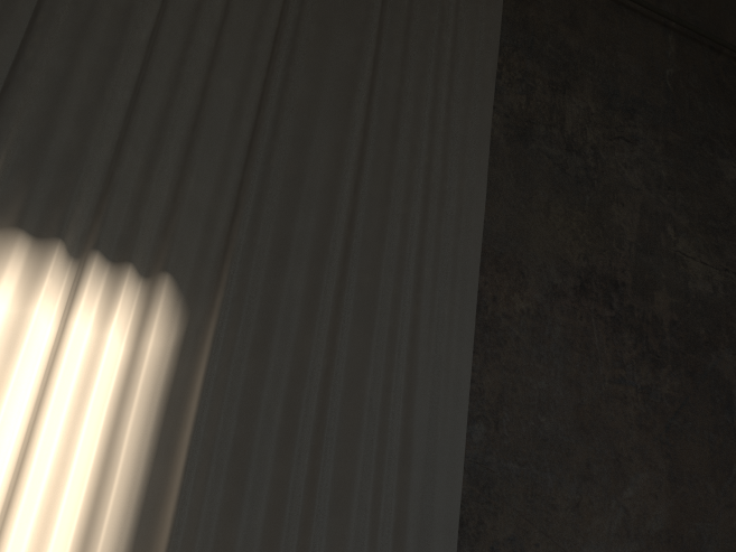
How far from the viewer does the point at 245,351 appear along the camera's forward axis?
5.55 m

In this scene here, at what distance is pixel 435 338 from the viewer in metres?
6.06

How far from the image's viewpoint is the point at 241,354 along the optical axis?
5.52 meters

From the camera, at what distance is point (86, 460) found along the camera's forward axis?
16.0 feet

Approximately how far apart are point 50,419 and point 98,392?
0.28 meters

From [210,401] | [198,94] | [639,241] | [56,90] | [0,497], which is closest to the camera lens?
[0,497]

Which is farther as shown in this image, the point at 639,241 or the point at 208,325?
the point at 639,241

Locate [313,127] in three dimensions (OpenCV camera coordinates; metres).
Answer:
(-0.35, -0.95, 6.52)

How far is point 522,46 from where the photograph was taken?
8071 millimetres

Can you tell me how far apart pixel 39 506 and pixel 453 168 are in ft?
11.7

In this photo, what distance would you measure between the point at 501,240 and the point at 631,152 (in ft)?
5.69

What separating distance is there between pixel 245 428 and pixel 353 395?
0.70m

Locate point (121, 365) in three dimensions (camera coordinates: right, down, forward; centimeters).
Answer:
(-130, 48, 524)

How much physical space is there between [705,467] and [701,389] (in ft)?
2.05

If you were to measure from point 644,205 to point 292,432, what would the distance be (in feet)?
12.4

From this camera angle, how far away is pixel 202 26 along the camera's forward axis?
656 centimetres

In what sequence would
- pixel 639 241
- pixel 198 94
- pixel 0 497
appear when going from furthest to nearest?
pixel 639 241 → pixel 198 94 → pixel 0 497

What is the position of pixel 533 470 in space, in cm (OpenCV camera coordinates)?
(104, 122, 606)

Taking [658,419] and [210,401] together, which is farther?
[658,419]

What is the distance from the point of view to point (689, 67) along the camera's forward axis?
887 centimetres

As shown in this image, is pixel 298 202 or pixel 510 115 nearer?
pixel 298 202

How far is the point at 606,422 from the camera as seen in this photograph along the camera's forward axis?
6487mm

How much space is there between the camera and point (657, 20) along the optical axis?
9018mm
